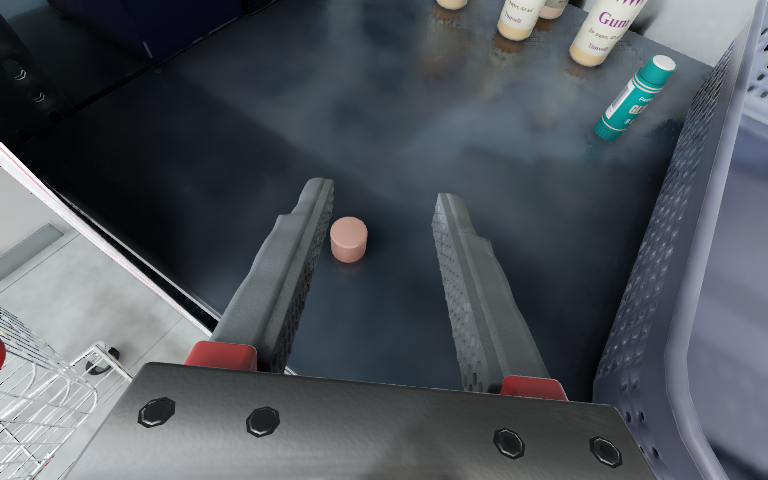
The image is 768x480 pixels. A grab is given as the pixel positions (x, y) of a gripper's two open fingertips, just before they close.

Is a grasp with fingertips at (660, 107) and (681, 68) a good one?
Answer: No

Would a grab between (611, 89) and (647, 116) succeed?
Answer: Yes

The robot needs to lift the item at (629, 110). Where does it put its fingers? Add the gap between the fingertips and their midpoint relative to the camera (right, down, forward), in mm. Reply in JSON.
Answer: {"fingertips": [[608, 85], [660, 114]], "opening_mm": 42, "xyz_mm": [184, -104, 274]}

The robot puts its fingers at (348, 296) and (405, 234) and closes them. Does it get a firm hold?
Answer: No

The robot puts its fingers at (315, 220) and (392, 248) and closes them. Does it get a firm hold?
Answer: Yes

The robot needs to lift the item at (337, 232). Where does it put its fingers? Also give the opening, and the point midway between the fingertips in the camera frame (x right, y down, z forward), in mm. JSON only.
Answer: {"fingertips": [[313, 244], [382, 245]], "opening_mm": 42, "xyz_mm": [-21, 3, 224]}

